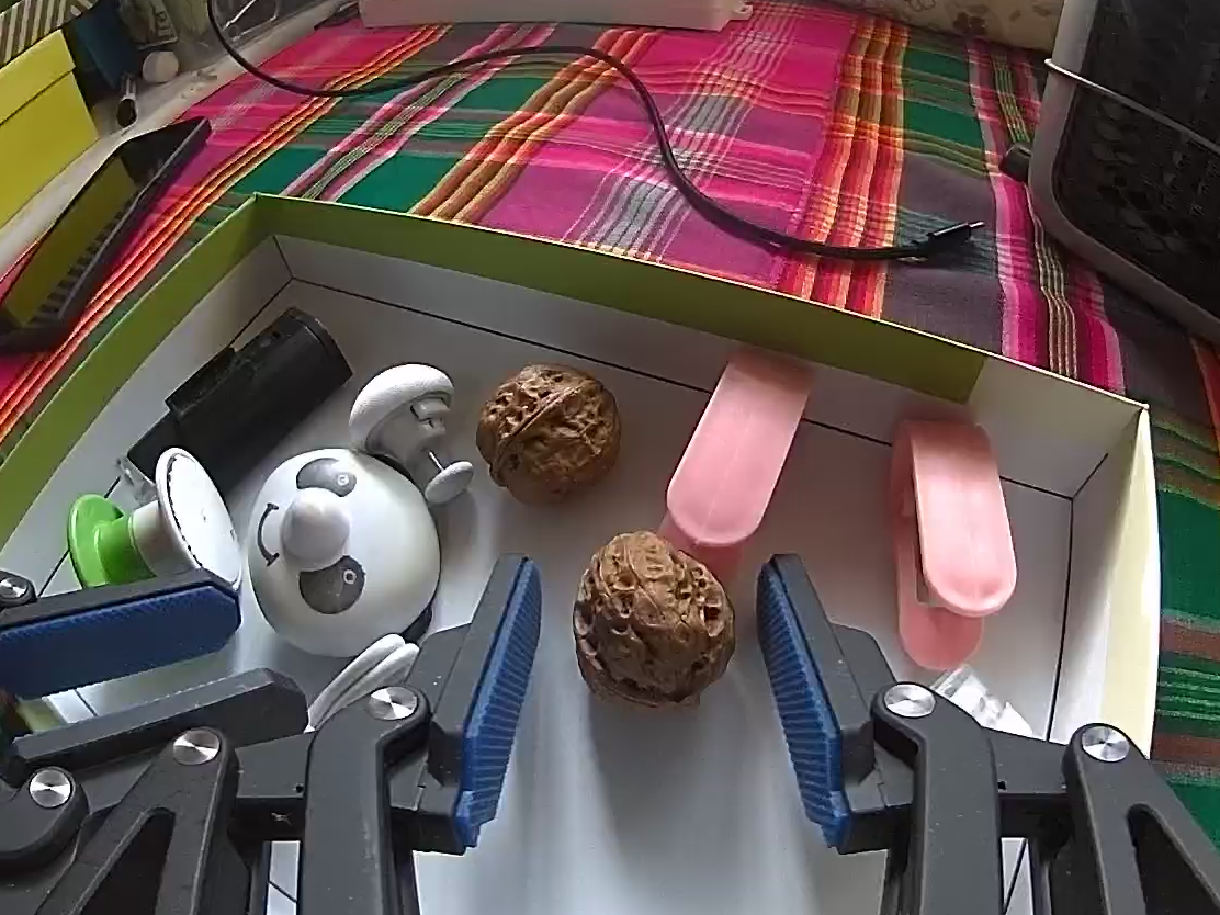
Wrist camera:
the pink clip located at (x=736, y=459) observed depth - 12.2 cm
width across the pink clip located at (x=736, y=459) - 1.8 cm
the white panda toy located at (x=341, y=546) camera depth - 11.7 cm
